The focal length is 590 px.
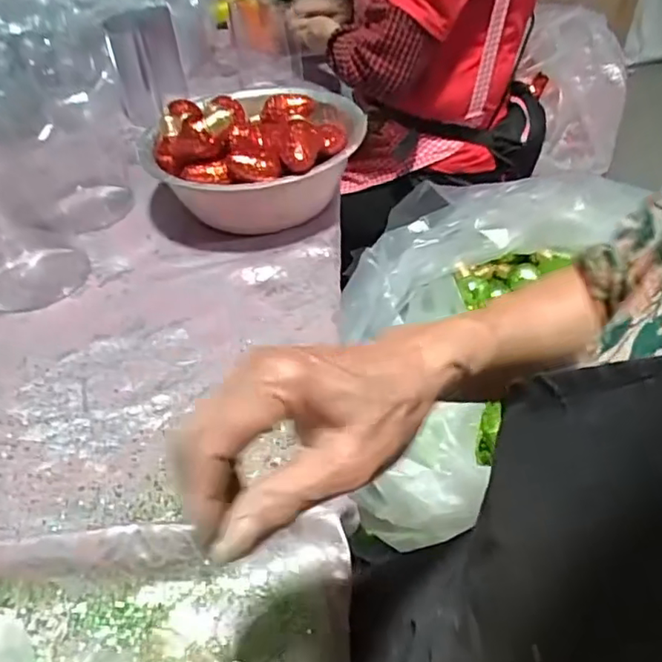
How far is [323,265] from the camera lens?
0.710 metres

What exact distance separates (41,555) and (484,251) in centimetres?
66.1

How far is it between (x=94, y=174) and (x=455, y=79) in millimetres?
581

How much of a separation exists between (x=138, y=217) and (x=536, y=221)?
560 millimetres

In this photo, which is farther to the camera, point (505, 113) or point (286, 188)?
point (505, 113)

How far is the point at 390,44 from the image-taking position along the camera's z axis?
0.837 meters

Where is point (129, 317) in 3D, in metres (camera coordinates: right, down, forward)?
(-0.227, -0.015, 0.661)

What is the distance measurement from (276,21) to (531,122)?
1.757 ft

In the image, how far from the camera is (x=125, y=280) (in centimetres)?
71.1

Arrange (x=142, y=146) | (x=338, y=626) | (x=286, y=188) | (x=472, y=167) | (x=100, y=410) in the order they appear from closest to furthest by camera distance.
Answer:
(x=338, y=626) → (x=100, y=410) → (x=286, y=188) → (x=142, y=146) → (x=472, y=167)

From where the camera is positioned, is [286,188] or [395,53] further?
[395,53]

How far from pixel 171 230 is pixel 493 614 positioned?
676 millimetres

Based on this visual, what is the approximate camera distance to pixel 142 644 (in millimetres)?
409

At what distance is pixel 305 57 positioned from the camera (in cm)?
120.8

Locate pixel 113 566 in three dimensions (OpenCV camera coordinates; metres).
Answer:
(-0.160, 0.173, 0.432)

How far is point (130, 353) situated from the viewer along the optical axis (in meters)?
0.628

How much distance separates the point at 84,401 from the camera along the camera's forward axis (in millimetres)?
578

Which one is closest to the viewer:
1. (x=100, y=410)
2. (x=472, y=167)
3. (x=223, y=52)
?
(x=100, y=410)

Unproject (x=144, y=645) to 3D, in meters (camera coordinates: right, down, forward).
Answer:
(-0.130, 0.219, 0.409)

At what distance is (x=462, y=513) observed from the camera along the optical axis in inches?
20.20

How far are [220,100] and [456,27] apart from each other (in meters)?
0.357

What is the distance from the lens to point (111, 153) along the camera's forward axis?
3.150 feet
